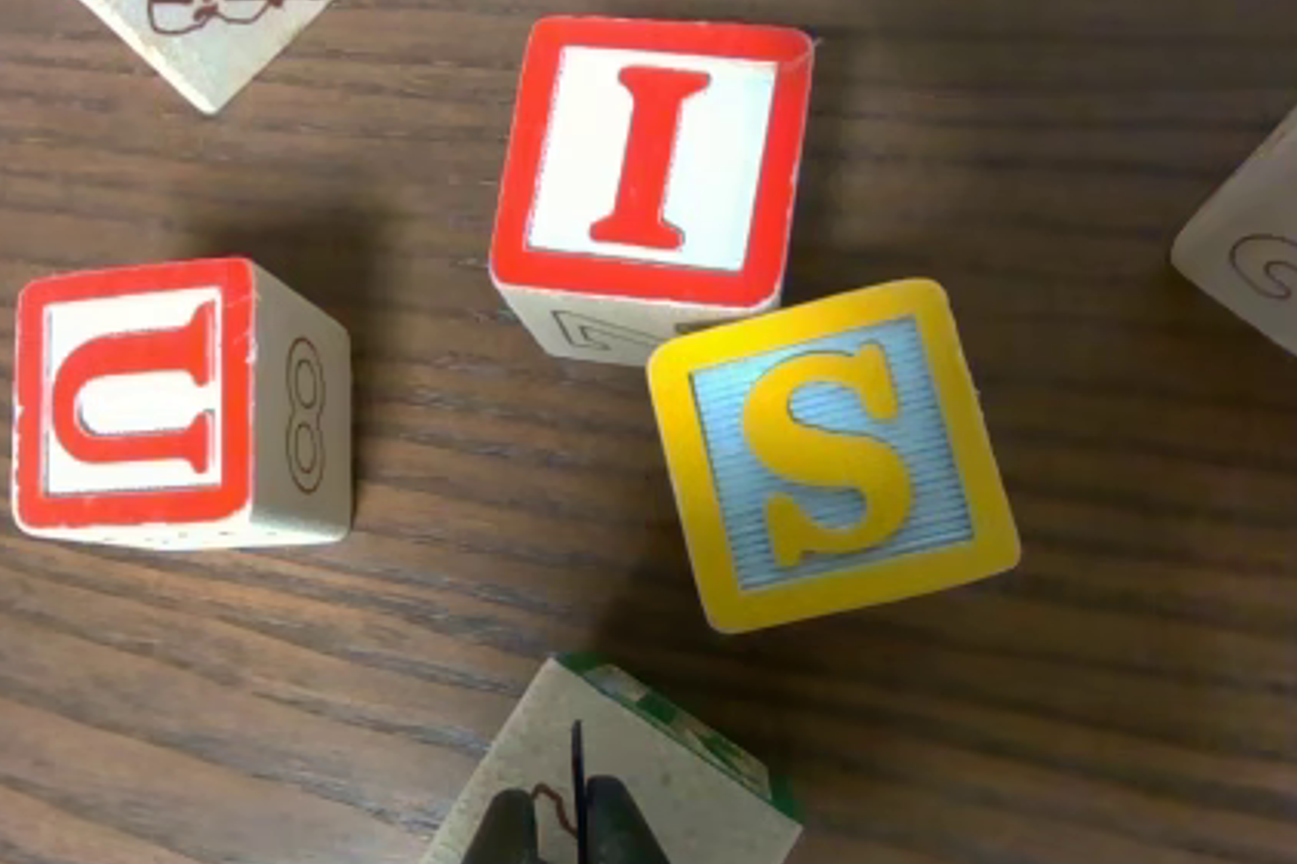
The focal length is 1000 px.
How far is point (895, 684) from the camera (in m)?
0.121
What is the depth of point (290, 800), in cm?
13.5
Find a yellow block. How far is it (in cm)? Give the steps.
Pixel: (843, 505)
Endpoints: (678, 498), (981, 418)
Size in pixels = sqrt((981 - 678)^2 + (498 - 418)^2) = 313 px
True size: about 3.0 cm
Distance = focal length * true size / size in pixels = 1000 * 3.0 / 313 = 9.6 cm
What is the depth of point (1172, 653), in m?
0.116
